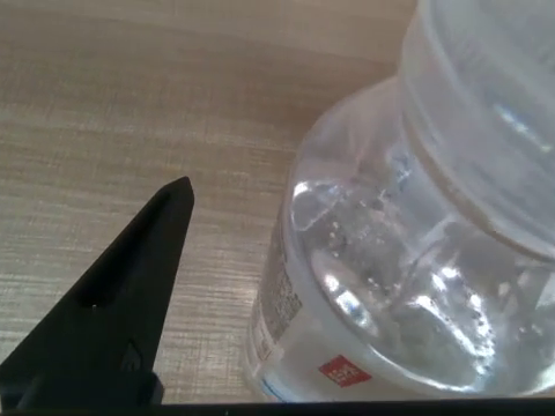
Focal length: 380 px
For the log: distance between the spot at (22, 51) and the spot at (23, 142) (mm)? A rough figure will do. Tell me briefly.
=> 75mm or so.
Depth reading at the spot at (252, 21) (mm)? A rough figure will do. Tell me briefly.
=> Around 309mm.
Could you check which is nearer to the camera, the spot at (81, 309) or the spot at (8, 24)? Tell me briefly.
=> Looks like the spot at (81, 309).
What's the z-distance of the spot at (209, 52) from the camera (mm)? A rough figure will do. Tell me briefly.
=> The depth is 286mm.
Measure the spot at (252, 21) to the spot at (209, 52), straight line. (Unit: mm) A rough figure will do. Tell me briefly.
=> Around 52mm, point to point.
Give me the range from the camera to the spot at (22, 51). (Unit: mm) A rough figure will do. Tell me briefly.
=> 261mm from the camera.
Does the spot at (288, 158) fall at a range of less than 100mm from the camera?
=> No
